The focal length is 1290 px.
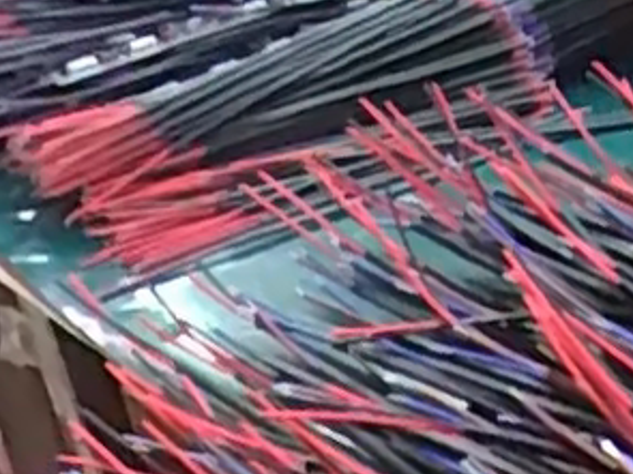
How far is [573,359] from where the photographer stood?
0.312 m

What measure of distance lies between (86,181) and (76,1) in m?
0.163

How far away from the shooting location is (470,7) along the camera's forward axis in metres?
0.585

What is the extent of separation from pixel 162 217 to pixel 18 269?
0.062 m

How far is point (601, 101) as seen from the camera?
53.4 cm

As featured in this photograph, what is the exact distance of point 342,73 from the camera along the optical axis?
0.574 m

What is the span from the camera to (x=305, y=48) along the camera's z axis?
599mm

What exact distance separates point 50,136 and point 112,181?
35 millimetres

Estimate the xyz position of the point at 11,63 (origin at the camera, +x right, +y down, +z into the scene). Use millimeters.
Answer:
(-146, -85, 645)

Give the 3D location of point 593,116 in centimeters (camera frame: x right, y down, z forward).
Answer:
(11.7, -5.1, 53.9)

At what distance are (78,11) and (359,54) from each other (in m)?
0.173

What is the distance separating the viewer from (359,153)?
54.1cm

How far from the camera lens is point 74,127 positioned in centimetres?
56.5

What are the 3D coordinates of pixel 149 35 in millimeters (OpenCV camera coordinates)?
(-85, -104, 674)

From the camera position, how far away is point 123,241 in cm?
53.3

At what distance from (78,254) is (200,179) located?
0.056m

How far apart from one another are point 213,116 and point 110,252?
84 mm

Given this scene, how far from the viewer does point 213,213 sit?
528 millimetres
